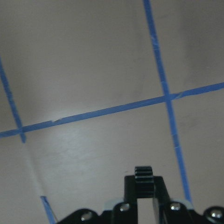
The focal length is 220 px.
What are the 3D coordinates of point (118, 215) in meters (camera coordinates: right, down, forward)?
(0.003, 0.051, 0.108)

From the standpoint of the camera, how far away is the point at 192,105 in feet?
1.120

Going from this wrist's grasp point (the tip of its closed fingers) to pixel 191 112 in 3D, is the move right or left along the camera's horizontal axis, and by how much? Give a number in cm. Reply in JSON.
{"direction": "right", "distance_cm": 10.6}

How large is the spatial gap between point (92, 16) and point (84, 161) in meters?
0.233

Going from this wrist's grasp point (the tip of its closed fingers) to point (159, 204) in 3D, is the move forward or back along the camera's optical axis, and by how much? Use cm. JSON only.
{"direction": "back", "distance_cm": 3.9}

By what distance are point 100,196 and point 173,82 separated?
0.233 metres

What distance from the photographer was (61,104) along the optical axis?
358 millimetres

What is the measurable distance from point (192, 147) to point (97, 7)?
0.873ft

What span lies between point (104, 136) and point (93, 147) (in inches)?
1.09

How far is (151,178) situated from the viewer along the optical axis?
0.475 ft

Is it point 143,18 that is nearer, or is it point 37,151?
point 143,18

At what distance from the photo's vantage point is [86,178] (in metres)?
0.381

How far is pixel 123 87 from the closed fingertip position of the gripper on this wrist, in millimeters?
210

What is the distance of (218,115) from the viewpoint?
34.1 centimetres

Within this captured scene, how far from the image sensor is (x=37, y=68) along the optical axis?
34.9cm

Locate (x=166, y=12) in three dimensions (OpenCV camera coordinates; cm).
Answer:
(8.1, -14.8, 31.7)

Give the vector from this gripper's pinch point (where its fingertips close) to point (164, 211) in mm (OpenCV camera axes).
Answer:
(4, -7, -50)

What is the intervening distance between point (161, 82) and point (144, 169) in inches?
8.43

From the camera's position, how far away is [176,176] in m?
0.368

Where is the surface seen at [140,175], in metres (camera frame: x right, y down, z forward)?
(0.019, 0.043, 0.146)

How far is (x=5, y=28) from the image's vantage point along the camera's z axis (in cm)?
34.1

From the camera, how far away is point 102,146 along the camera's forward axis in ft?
1.205

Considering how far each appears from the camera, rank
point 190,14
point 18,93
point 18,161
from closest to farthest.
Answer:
point 190,14 → point 18,93 → point 18,161

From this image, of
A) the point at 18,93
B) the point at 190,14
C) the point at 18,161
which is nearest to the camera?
the point at 190,14

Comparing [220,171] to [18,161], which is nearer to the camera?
[220,171]

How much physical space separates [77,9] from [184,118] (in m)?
0.236

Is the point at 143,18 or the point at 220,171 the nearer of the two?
the point at 143,18
